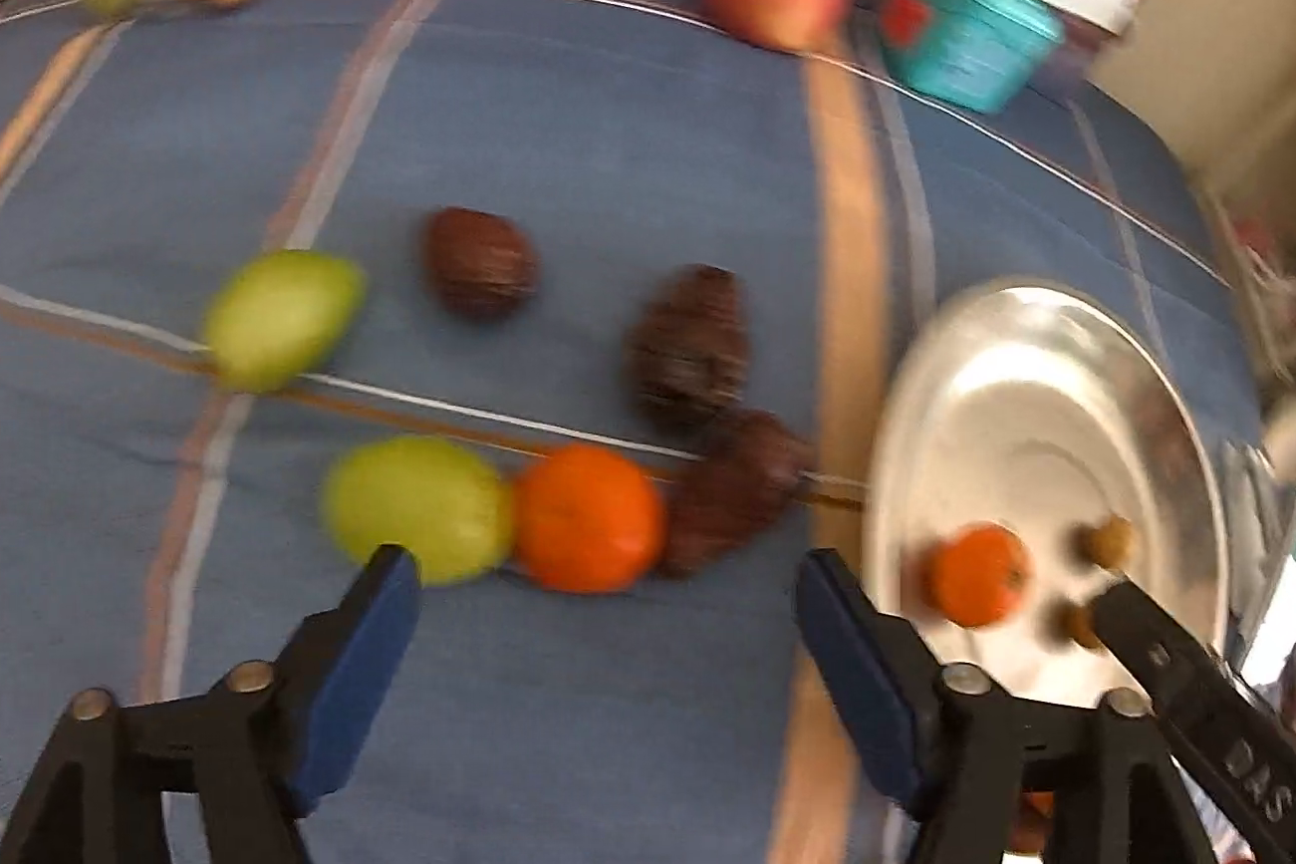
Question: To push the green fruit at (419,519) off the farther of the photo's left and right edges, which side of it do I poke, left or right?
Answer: Left

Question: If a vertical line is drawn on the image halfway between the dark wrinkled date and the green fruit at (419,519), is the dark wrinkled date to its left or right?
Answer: Right

